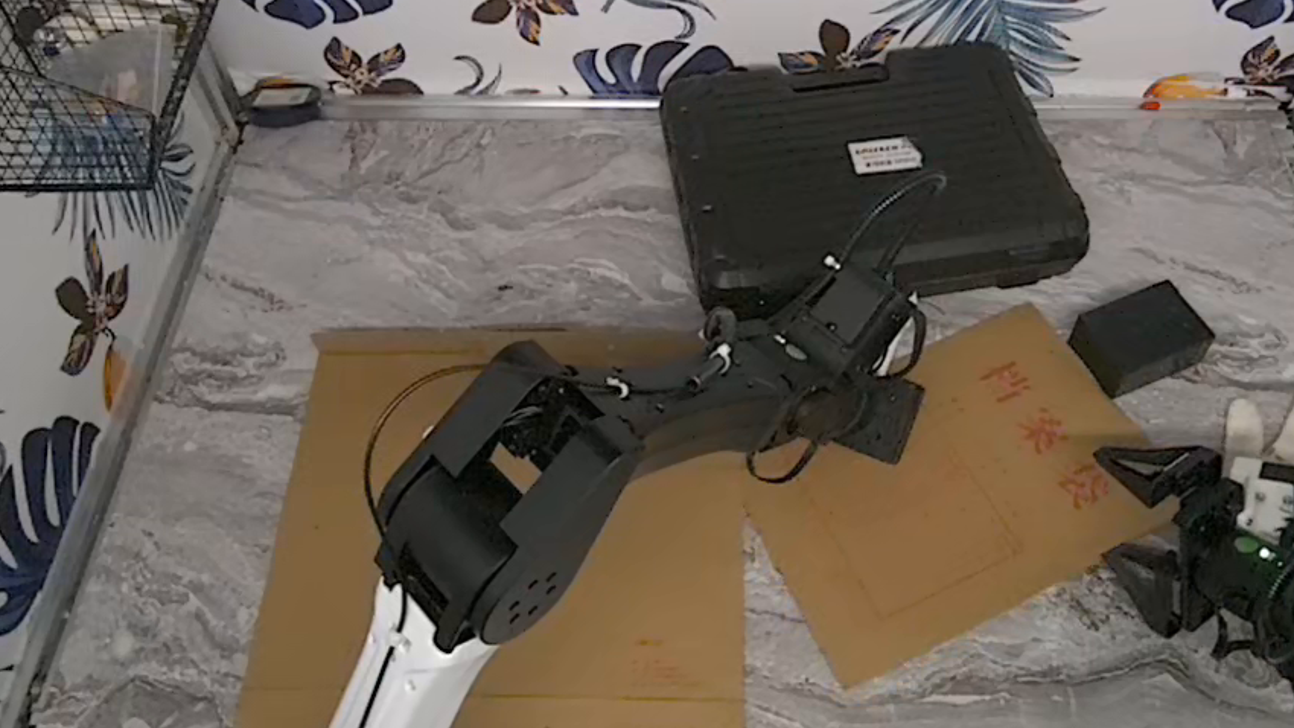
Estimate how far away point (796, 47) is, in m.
1.232
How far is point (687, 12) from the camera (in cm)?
119.5
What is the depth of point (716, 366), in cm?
67.3
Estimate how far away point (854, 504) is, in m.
0.946
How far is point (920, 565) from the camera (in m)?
0.920
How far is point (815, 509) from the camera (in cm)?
93.9
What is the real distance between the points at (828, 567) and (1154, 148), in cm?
60.4
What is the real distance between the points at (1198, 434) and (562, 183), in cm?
65.0
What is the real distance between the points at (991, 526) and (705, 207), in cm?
37.6
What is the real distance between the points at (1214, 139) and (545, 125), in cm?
72.0
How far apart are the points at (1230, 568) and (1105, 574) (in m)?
0.137
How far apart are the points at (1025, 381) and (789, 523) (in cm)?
25.4
